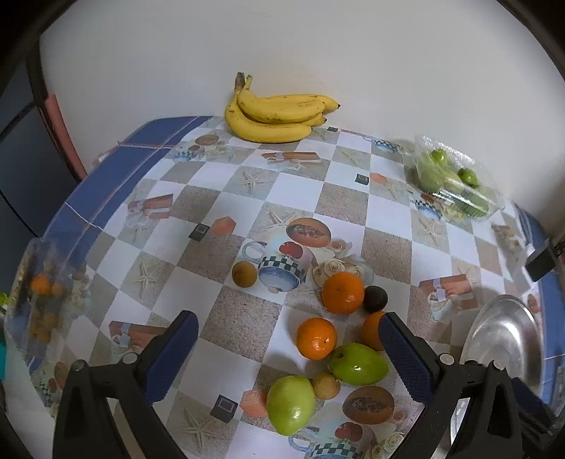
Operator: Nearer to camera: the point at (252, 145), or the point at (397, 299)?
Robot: The point at (397, 299)
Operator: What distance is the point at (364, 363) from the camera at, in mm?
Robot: 148 millimetres
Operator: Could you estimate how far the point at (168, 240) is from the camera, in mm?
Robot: 249 millimetres
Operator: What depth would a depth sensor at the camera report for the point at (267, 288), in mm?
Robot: 219 millimetres
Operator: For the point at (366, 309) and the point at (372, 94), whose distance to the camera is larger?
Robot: The point at (372, 94)
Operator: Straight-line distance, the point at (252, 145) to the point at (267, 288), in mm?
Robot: 271 millimetres
